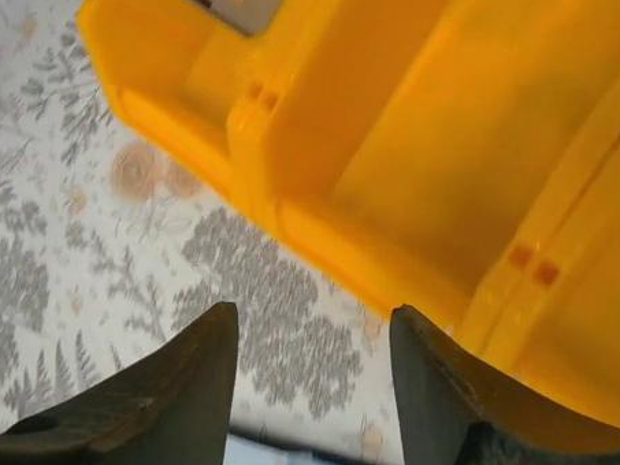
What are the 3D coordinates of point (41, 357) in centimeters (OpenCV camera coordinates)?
(-18.0, 8.4, 39.6)

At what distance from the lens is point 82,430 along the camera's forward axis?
0.071 meters

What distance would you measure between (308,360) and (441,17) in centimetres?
18.3

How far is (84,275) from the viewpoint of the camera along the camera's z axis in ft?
1.264

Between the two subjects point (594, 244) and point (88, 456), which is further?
point (594, 244)

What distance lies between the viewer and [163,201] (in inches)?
14.17

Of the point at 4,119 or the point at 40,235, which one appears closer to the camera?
the point at 40,235

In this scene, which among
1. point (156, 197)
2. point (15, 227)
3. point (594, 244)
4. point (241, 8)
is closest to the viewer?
point (594, 244)

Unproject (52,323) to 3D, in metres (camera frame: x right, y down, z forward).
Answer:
(-0.172, 0.061, 0.395)

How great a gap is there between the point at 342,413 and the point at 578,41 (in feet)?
0.672

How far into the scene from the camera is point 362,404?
0.290m

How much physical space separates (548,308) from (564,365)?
0.234 ft

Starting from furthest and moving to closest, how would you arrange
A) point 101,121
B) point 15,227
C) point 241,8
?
1. point 15,227
2. point 101,121
3. point 241,8

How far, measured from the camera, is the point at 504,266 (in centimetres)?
19.0

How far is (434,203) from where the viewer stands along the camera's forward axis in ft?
0.920

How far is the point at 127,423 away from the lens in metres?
0.075

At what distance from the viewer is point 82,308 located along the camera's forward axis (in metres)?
0.383

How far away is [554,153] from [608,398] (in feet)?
0.345

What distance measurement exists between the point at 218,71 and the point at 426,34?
12.5 centimetres

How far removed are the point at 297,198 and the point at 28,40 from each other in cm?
28.4

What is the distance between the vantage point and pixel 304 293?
12.22 inches

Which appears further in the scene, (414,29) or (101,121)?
(101,121)

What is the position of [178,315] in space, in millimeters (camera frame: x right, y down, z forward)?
(-77, 49, 347)
